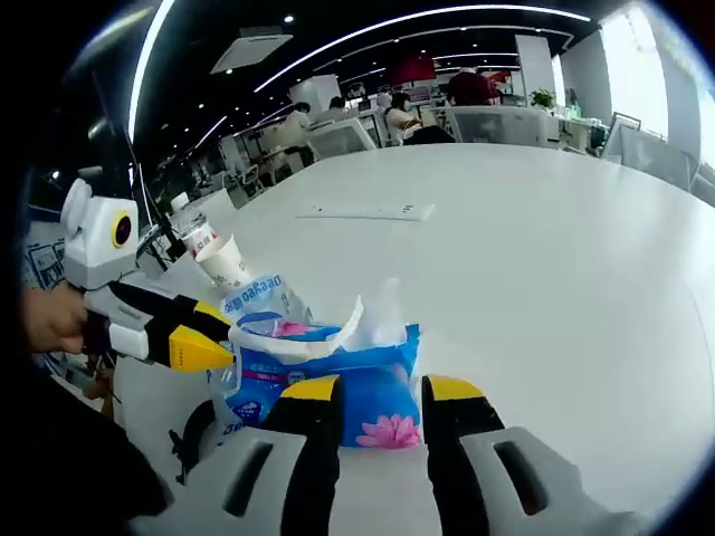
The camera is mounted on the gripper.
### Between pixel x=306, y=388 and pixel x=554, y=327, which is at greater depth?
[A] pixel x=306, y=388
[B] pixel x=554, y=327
B

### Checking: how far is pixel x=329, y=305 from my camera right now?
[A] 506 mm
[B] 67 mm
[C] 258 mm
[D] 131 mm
C

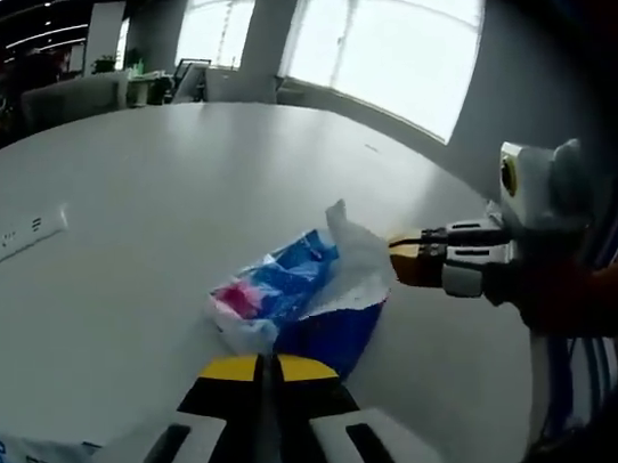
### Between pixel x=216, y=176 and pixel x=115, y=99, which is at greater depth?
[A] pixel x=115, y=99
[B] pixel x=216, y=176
A

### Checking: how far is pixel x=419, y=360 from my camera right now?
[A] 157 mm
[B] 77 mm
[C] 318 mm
A

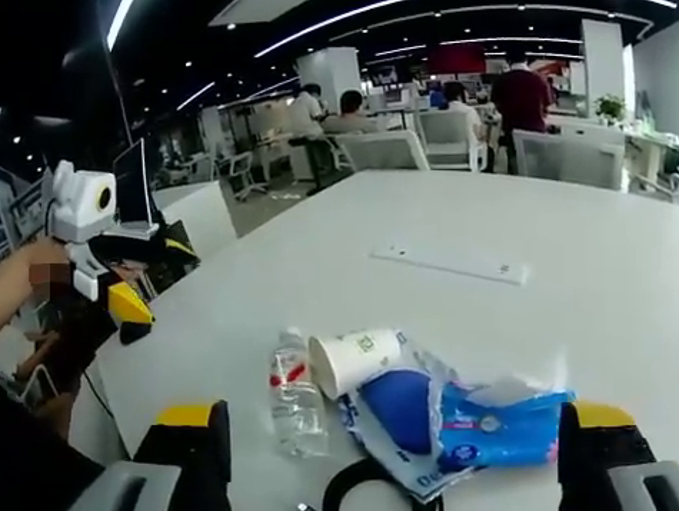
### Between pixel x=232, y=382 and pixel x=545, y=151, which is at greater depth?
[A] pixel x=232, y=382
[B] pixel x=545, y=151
B

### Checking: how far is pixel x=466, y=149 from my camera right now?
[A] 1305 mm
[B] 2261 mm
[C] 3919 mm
B

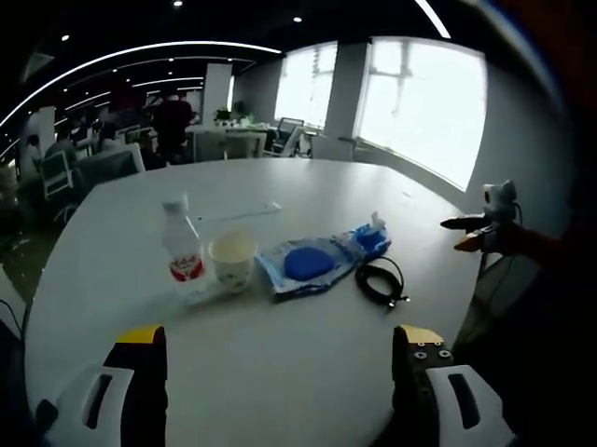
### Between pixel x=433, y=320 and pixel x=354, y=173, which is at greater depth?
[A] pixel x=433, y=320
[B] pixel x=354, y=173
B

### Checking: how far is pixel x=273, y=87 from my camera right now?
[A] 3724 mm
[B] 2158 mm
A

